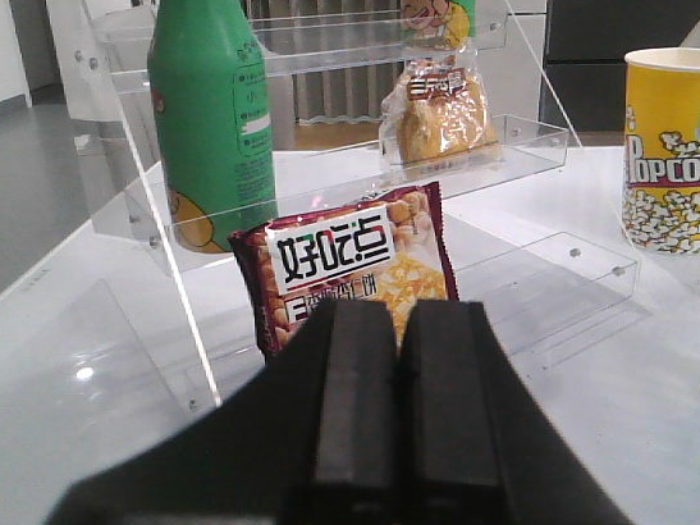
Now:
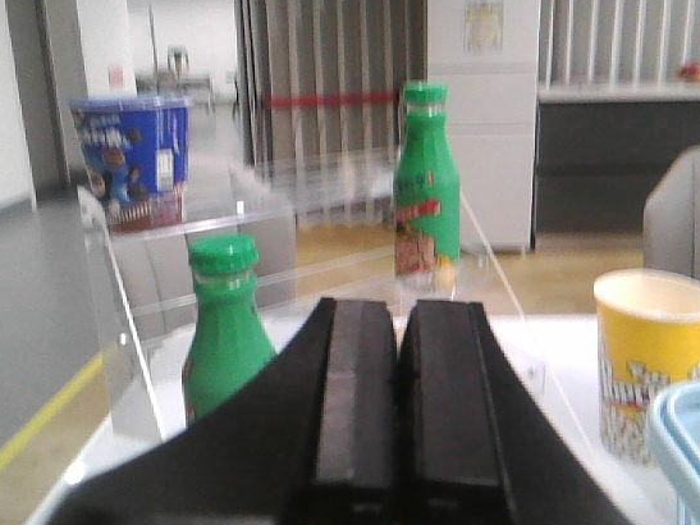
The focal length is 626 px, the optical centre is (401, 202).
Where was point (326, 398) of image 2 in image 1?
on the gripper
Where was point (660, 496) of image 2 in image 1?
[691, 275]
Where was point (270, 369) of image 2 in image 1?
on the gripper
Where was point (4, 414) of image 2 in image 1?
[8, 288]
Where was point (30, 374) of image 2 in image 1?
[33, 254]
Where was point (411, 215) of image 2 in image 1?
out of view
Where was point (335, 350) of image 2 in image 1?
on the gripper
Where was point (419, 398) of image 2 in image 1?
on the gripper
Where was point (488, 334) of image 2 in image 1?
on the gripper
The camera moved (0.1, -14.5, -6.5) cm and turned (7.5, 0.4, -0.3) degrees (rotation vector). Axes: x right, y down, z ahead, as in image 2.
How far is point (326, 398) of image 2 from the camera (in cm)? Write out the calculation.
Match in image 1: it moves with the camera, so can't triangulate
Depth by eye ≈ 8.3 cm
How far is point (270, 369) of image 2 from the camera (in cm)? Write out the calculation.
Match in image 1: it moves with the camera, so can't triangulate
Depth by eye ≈ 8.8 cm
